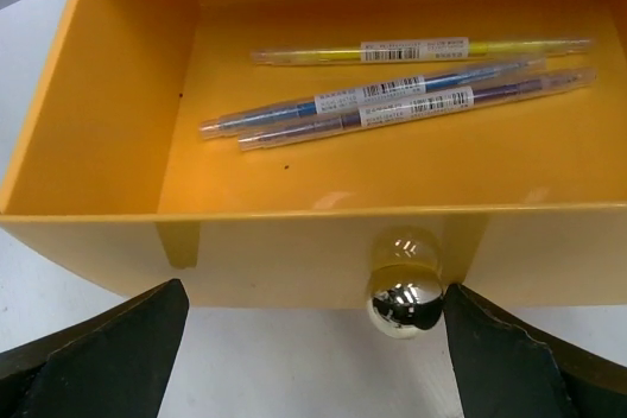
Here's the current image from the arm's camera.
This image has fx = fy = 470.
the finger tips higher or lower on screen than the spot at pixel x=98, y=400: Higher.
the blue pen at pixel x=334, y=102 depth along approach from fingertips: 10.2 centimetres.
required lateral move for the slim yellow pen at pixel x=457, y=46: Right.
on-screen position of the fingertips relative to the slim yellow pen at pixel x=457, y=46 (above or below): Below.
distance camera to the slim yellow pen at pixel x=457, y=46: 21.7 centimetres.
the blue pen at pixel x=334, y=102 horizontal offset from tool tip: 0.6 centimetres right.
